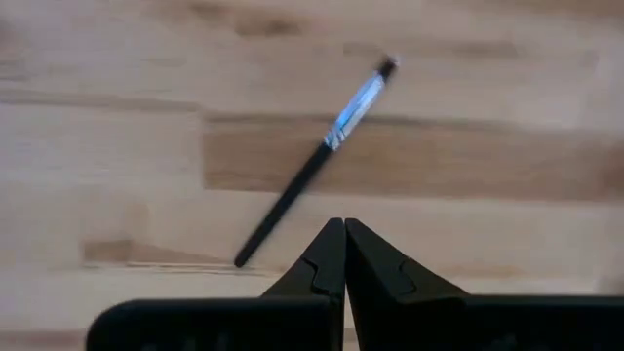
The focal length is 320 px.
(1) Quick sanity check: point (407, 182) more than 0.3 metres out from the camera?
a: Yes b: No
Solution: b: No
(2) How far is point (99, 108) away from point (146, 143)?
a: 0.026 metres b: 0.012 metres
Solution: a: 0.026 metres
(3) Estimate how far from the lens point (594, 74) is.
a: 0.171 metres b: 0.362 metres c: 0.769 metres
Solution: a: 0.171 metres
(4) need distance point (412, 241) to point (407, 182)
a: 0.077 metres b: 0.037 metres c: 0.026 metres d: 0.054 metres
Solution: b: 0.037 metres
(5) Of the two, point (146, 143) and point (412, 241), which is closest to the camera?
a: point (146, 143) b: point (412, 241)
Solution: a: point (146, 143)
